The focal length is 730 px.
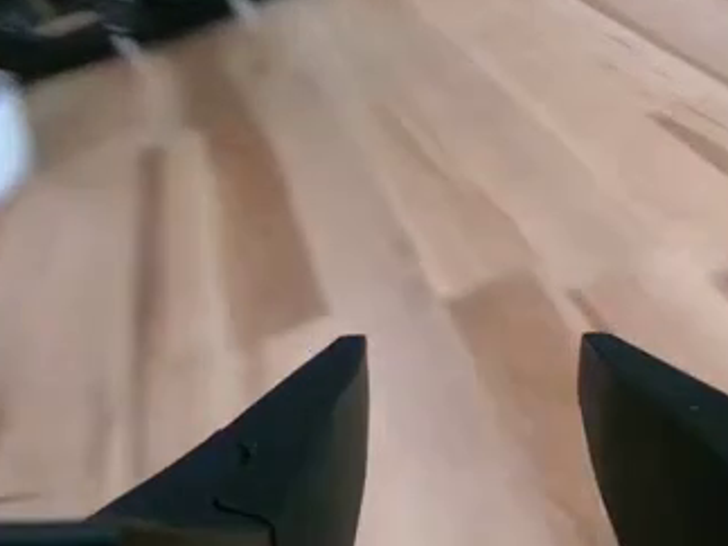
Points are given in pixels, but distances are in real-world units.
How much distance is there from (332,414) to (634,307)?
0.704 feet

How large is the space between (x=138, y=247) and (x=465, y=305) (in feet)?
0.65

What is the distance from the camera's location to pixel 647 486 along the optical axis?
82 mm

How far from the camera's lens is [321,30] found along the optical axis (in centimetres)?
57.6

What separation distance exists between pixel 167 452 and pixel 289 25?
420 mm

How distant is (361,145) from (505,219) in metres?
0.12

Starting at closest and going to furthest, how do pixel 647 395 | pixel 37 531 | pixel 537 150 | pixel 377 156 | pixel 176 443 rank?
pixel 37 531 < pixel 647 395 < pixel 176 443 < pixel 537 150 < pixel 377 156

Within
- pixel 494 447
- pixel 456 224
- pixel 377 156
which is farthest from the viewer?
pixel 377 156

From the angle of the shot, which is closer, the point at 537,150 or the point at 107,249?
the point at 537,150

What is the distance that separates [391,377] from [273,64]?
34.2 cm

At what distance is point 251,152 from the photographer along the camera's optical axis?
0.45 metres

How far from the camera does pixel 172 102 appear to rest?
548mm

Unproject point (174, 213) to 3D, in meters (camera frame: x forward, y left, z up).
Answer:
(0.422, 0.106, 0.034)

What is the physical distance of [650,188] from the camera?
31.5 centimetres

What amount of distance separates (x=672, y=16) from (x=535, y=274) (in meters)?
0.24

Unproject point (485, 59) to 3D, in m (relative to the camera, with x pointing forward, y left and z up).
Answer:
(0.456, -0.078, 0.135)

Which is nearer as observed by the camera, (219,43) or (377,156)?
(377,156)

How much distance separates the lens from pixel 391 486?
9.56 inches

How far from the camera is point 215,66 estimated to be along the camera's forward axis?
1.911ft

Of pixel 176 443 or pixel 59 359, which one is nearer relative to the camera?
pixel 176 443

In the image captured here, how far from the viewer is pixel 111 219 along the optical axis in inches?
17.17

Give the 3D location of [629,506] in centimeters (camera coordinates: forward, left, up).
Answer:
(8.7, -3.2, -2.8)

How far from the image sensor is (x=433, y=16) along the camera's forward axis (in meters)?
0.54
